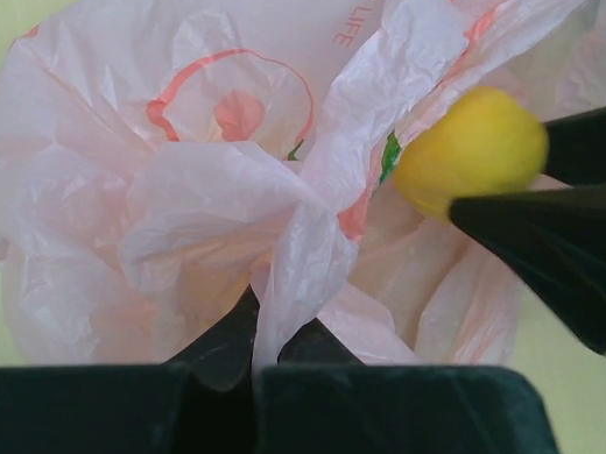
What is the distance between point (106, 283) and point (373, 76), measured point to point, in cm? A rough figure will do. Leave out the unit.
13
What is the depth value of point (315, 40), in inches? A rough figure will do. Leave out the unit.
8
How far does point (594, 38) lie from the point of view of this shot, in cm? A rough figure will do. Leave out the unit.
28
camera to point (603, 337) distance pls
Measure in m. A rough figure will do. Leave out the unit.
0.16
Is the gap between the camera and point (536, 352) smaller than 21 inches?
Yep
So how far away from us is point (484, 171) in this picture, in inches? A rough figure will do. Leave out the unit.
8
